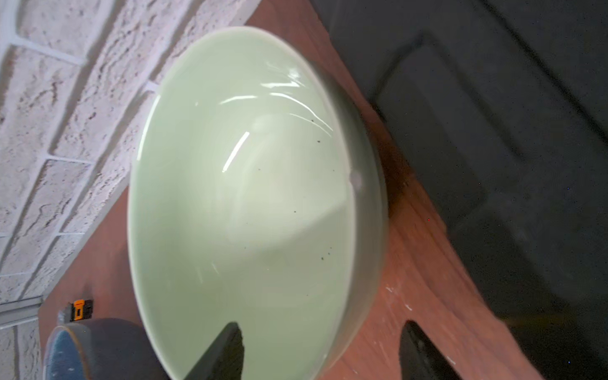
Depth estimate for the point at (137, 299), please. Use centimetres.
17
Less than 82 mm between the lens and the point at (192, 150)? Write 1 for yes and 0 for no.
0
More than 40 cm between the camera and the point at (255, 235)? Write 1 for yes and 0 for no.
0
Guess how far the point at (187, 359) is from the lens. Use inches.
6
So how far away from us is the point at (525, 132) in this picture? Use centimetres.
5
